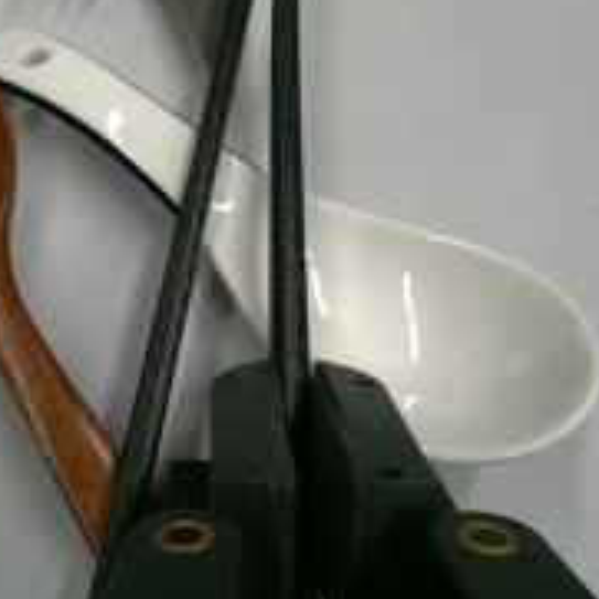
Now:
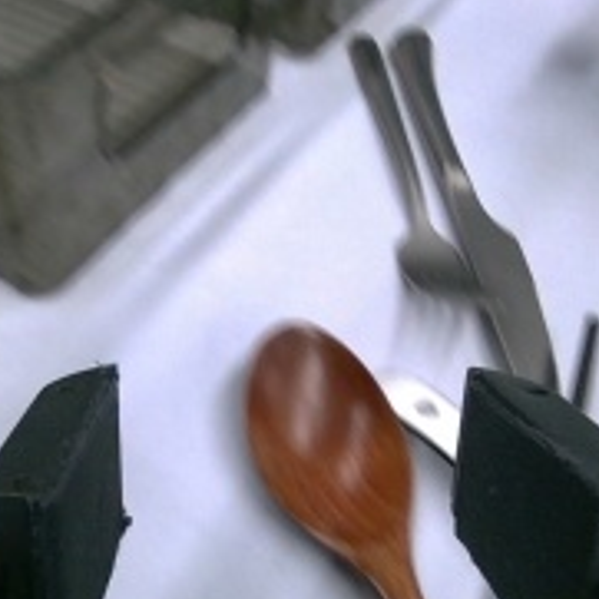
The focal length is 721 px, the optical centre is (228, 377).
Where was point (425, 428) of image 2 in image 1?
[29, 82]
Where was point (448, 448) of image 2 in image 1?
[67, 103]
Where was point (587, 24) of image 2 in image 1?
out of view
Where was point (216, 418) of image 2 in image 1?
out of view
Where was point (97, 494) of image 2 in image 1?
on the gripper
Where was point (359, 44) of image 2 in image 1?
out of view
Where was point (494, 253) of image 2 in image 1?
out of view
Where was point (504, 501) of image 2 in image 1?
on the gripper
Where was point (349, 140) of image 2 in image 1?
out of view
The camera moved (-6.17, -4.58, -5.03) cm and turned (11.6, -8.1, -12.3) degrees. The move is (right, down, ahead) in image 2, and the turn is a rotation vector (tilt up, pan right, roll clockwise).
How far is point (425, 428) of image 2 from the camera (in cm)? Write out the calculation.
Same point in image 1: (29, 82)
Lens distortion: small
Corrected for the turn = (29, 82) rotated by (-11.6, 8.1, 12.3) degrees = (190, 224)
Shift in x = 190 − 425 = -235 px
Pixels from centre = 190 − 228 = -38 px
Depth = (focal length × move right − pixels from centre × move ahead) ÷ shift = (721 × (-6.17) − (-38) × (-5.03)) ÷ (-235) = (-4448.57 − 191.14) ÷ (-235) = -4639.71 ÷ (-235) = 19.7 cm
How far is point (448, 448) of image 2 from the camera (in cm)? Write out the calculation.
Same point in image 1: (67, 103)
Lens distortion: small
Corrected for the turn = (67, 103) rotated by (-11.6, 8.1, 12.3) degrees = (219, 247)
Shift in x = 219 − 448 = -229 px
Pixels from centre = 219 − 228 = -9 px
Depth = (focal length × move right − pixels from centre × move ahead) ÷ shift = (721 × (-6.17) − (-9) × (-5.03)) ÷ (-229) = (-4448.57 − 45.27) ÷ (-229) = -4493.84 ÷ (-229) = 19.6 cm
